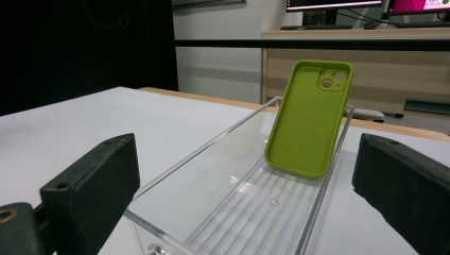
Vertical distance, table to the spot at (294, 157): 1.8cm
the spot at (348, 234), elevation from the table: 0.0cm
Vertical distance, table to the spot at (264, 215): 0.0cm
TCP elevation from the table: 11.1cm
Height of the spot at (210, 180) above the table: 3.3cm
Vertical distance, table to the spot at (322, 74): 10.1cm
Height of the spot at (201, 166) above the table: 5.4cm
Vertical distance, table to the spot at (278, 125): 4.4cm
